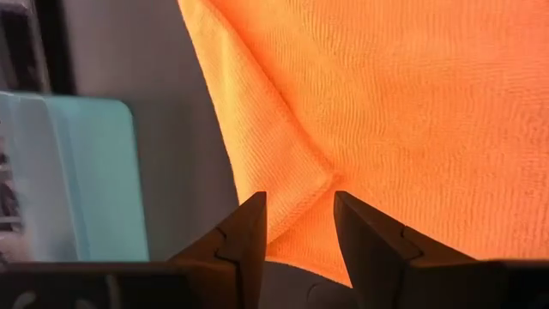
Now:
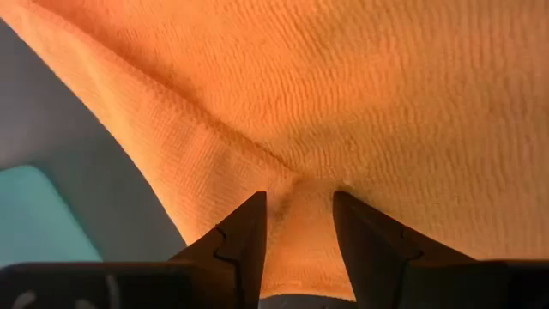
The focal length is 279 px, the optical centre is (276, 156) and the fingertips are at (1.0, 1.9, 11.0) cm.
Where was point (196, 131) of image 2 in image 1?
[279, 120]
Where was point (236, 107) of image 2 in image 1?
[313, 114]
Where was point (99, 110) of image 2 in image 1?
[213, 81]
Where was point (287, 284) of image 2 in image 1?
[293, 258]
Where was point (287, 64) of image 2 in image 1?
[358, 99]
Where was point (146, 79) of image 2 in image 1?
[261, 74]
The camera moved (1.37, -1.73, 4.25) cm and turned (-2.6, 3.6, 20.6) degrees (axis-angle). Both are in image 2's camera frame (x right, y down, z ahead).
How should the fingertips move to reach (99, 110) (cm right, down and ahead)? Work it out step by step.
Same point in image 1: (213, 81)
Lens distortion: small
Without the rotation = (213, 81) rotated by (2.6, -3.6, -20.6) degrees = (168, 97)
Disparity in x = 168 - 99 = 69 px
Pixels from centre = 168 - 276 = -108 px
Depth = (focal length * move right - pixels from centre * move ahead) / disparity = (279 * 1.37 - (-108) * 4.25) / 69 = (382.23 - (-459)) / 69 = 841.23 / 69 = 12.2 cm
Right of the camera = (x - centre x) * depth / focal length = (99 - 276) * 12.2 / 279 = -7.7 cm
Down from the camera = (y - centre y) * depth / focal length = (110 - 156) * 12.2 / 279 = -2.0 cm
From the fingertips = (right, down, depth) - fingertips = (-7.7, -2.0, 12.2) - (1.0, 1.9, 11.0) = (-8.7, -3.9, 1.2) cm
Is that point where the fingertips would close? no
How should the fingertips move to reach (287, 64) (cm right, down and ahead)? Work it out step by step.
Same point in image 1: (358, 99)
Lens distortion: small
Without the rotation = (358, 99) rotated by (2.6, -3.6, -20.6) degrees = (313, 65)
Disparity in x = 313 - 287 = 26 px
Pixels from centre = 313 - 276 = 37 px
Depth = (focal length * move right - pixels from centre * move ahead) / disparity = (279 * 1.37 - 37 * 4.25) / 26 = (382.23 - 157.25) / 26 = 224.98 / 26 = 8.7 cm
Right of the camera = (x - centre x) * depth / focal length = (287 - 276) * 8.7 / 279 = 0.3 cm
Down from the camera = (y - centre y) * depth / focal length = (64 - 156) * 8.7 / 279 = -2.9 cm
From the fingertips = (right, down, depth) - fingertips = (0.3, -2.9, 8.7) - (1.0, 1.9, 11.0) = (-0.7, -4.8, -2.3) cm
Is that point where the fingertips would close? no
